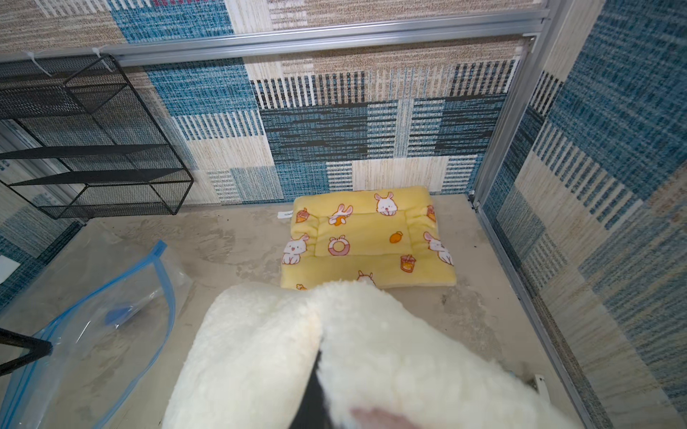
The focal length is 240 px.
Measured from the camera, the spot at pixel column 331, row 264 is 52.2 cm away.
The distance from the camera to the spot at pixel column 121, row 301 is 54.1 cm.
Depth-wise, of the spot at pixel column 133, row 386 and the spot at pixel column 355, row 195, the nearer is the spot at pixel column 133, row 386.
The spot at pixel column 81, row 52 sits 45.1 cm from the camera.
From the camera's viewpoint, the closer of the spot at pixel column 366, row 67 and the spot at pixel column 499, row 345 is the spot at pixel column 499, row 345.
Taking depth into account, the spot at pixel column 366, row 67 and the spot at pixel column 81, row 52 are 54.3 cm apart.
